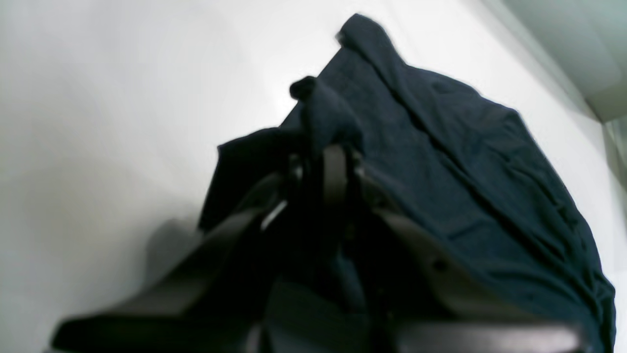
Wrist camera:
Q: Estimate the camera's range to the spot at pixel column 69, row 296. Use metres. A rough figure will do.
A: Around 0.15 m.
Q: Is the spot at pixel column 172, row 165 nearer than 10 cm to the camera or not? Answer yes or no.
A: No.
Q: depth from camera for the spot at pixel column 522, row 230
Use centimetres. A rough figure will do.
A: Around 34 cm.
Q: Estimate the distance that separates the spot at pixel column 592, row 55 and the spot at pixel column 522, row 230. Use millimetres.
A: Around 473 mm.
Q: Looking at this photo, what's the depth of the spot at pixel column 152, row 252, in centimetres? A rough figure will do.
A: Around 17 cm.
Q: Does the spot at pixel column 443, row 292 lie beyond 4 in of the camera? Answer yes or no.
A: No.
